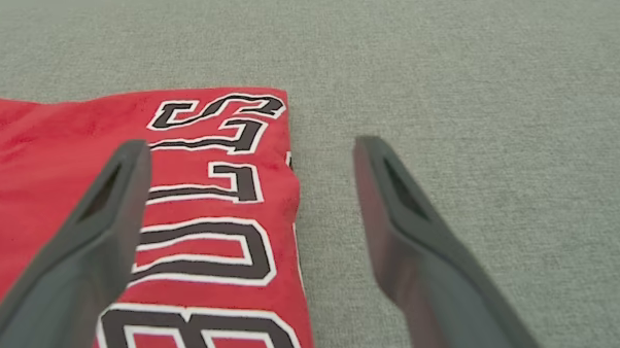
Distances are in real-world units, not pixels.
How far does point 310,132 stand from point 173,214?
0.106 m

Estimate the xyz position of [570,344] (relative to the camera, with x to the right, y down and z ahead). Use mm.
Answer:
(92, 60, 205)

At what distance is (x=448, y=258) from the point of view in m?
0.082

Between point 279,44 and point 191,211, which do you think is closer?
point 191,211

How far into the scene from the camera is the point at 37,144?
22.8cm

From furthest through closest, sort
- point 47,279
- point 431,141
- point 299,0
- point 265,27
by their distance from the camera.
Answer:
point 299,0 > point 265,27 > point 431,141 > point 47,279

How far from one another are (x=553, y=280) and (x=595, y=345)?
1.02 inches

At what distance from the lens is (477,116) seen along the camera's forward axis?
11.28 inches

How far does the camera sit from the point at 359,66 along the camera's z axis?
0.320 m

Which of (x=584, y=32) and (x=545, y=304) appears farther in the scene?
(x=584, y=32)

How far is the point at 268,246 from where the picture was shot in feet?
0.604

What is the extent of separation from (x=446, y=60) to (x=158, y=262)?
0.228 meters

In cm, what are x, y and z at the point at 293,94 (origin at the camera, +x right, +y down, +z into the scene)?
(-1.0, -4.7, 29.9)

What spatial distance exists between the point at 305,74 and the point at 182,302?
183 millimetres

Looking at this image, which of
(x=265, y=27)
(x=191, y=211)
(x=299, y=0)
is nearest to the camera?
(x=191, y=211)

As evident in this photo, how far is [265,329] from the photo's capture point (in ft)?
0.554

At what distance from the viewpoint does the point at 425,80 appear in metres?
0.311

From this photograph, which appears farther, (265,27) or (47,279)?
(265,27)

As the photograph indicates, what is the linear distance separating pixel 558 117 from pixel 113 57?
27.2 centimetres

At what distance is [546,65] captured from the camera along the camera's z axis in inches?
12.84

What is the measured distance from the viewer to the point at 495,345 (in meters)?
0.072

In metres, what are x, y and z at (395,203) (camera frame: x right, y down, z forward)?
(0.014, 0.005, 0.091)

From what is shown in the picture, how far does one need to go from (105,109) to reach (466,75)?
0.209 m
